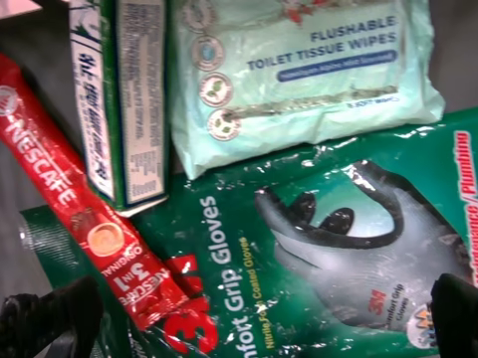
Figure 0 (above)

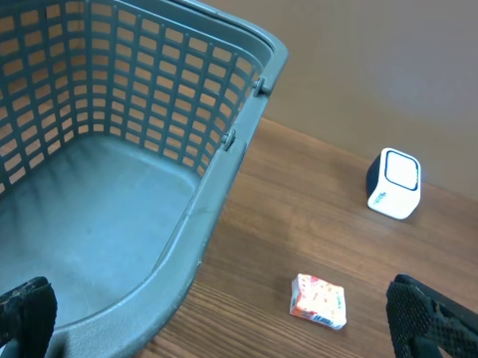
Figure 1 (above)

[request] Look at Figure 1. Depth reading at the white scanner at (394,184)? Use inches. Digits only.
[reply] 25.4
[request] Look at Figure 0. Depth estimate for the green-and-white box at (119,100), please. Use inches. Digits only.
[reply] 4.9
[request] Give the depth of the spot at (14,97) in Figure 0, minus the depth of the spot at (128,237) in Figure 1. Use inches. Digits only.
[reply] -10.4
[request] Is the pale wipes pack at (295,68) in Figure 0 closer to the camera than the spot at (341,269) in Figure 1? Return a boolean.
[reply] True
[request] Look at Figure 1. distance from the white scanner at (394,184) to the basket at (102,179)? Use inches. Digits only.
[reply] 21.1
